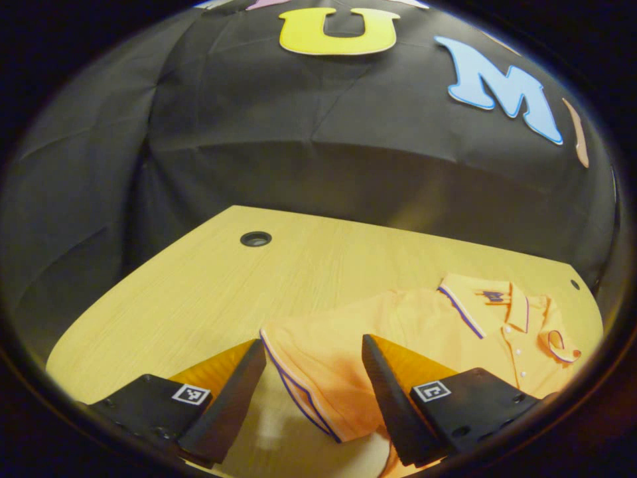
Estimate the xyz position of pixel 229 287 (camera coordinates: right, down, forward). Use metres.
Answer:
(-0.110, 0.068, 0.241)

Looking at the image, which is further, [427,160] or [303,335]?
[427,160]

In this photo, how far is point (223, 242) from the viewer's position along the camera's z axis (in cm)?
33.6

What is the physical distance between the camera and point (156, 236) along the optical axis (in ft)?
2.124

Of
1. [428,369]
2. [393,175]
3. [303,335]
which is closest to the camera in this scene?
[428,369]

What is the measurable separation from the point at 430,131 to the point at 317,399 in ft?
1.654

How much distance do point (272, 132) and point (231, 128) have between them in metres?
0.117

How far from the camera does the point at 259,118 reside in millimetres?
408

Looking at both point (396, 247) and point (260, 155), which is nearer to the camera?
point (396, 247)

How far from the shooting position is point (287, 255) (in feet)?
1.041

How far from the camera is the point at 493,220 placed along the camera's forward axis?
1.253ft

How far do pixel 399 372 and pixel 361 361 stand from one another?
0.289 feet

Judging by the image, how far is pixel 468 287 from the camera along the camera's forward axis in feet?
0.816

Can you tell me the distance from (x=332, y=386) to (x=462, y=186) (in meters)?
0.466

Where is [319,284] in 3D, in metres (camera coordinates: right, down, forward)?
(0.001, 0.065, 0.262)

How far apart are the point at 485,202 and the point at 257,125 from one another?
56.6 cm

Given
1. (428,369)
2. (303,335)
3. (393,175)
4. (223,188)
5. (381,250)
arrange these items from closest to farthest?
(428,369) → (303,335) → (381,250) → (393,175) → (223,188)

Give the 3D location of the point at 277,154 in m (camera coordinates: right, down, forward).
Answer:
(-0.092, -0.218, 0.439)

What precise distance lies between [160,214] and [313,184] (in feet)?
1.878

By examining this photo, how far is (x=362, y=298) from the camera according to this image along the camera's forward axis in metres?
0.242

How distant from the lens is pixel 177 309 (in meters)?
0.192

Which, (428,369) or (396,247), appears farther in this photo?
(396,247)

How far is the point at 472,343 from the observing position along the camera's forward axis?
0.161m
